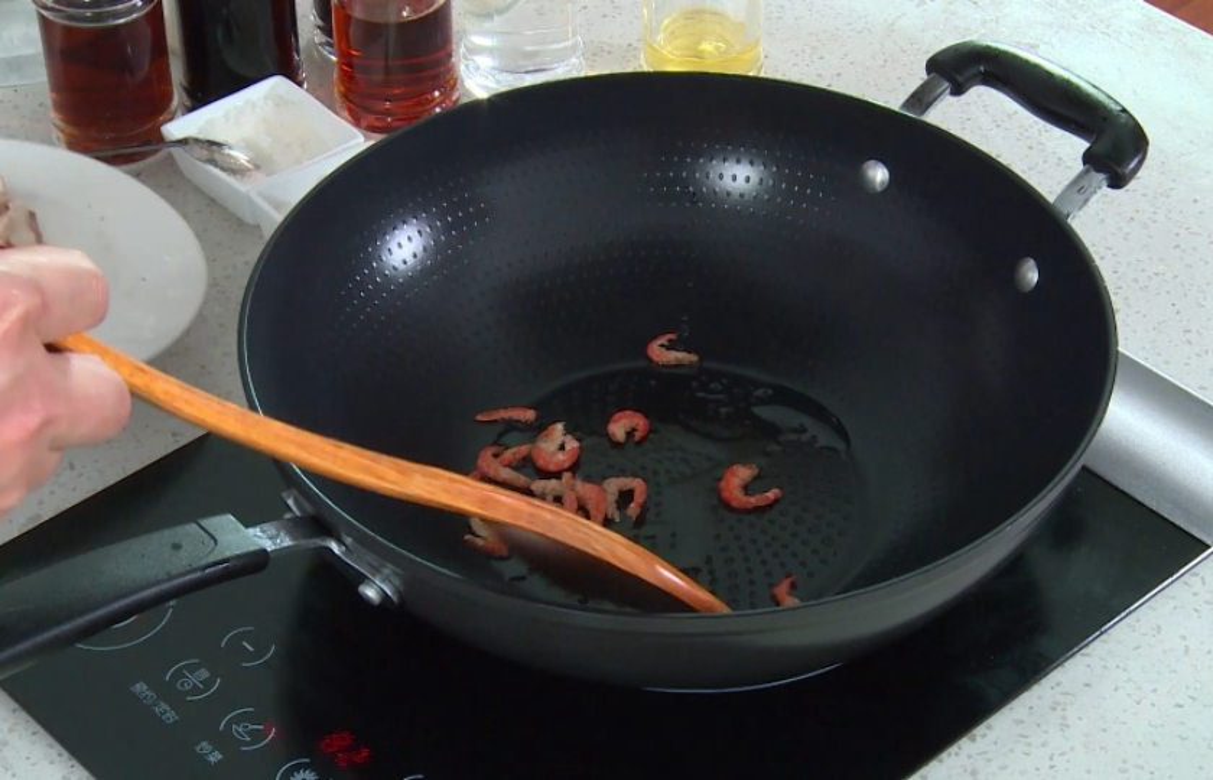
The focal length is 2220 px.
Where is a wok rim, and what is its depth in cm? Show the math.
Location: (757, 614)
Endpoints: (244, 383), (1111, 383)
Size in pixels = 1111 - 244 = 867 px
True size: about 29.2 cm
Depth = focal length * true size / size in pixels = 2220 * 29.2 / 867 = 74.8 cm
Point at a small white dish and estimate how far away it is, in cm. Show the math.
Location: (260, 135)
Endpoints: (174, 159), (340, 117)
Size in pixels = sqrt((340 - 174)^2 + (159 - 117)^2) = 171 px
True size: about 7.7 cm
Depth = focal length * true size / size in pixels = 2220 * 7.7 / 171 = 100.0 cm
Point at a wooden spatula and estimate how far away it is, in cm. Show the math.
Location: (394, 473)
Endpoints: (54, 345), (724, 605)
Size in pixels = sqrt((724 - 54)^2 + (605 - 345)^2) = 719 px
True size: about 24.8 cm
Depth = focal length * true size / size in pixels = 2220 * 24.8 / 719 = 76.6 cm
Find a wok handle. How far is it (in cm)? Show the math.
Location: (1049, 101)
Endpoints: (948, 46), (1144, 153)
Size in pixels = sqrt((1144 - 948)^2 + (153 - 46)^2) = 223 px
True size: about 9.2 cm
Depth = focal length * true size / size in pixels = 2220 * 9.2 / 223 = 91.6 cm
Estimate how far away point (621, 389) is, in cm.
94.4
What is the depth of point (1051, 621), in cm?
82.6
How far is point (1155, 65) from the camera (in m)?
1.11
